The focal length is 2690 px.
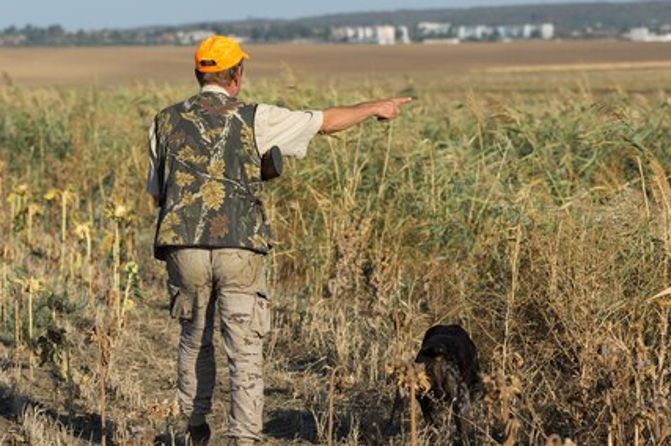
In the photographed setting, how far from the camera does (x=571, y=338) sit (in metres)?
12.3

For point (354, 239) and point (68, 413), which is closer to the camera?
point (68, 413)

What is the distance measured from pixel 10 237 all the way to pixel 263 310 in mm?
11100

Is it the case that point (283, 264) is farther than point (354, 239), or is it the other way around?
point (283, 264)

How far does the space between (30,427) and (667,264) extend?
10.8ft

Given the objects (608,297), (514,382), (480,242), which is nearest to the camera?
(514,382)

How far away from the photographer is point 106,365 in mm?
11618

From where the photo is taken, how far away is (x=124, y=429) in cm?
1241

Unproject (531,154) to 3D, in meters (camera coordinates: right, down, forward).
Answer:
(1.44, -0.50, 19.79)

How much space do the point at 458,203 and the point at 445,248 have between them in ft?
1.43

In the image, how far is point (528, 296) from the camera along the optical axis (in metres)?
13.8

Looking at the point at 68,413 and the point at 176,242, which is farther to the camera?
the point at 68,413

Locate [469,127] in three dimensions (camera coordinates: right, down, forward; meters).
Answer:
(1.12, -0.80, 22.61)

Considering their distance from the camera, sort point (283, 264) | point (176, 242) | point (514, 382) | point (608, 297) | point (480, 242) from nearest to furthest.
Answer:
point (514, 382)
point (176, 242)
point (608, 297)
point (480, 242)
point (283, 264)

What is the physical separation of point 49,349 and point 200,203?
3.90 meters

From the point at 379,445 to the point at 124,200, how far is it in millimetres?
10597

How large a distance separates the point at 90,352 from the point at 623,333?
14.5ft

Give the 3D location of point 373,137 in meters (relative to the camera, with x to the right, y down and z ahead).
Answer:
(0.29, -0.66, 20.80)

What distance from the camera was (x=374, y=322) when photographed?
15.5 metres

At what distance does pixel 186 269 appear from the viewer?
11.1 m

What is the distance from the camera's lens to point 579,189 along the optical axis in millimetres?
18054

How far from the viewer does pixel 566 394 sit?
12035 mm

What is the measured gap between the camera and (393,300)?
605 inches
